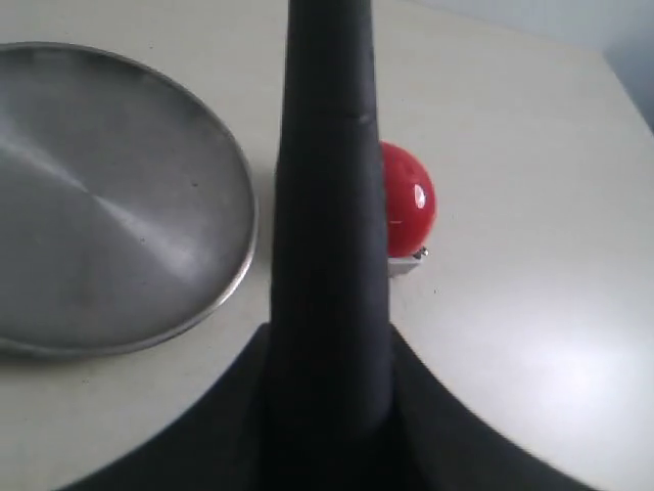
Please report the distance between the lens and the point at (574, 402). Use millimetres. 416
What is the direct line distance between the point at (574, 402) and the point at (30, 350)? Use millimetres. 396
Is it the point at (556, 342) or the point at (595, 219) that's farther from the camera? point at (595, 219)
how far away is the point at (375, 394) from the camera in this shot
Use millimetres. 77
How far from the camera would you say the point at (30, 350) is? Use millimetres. 236
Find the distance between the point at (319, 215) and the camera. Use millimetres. 78
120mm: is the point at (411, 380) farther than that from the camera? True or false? False.
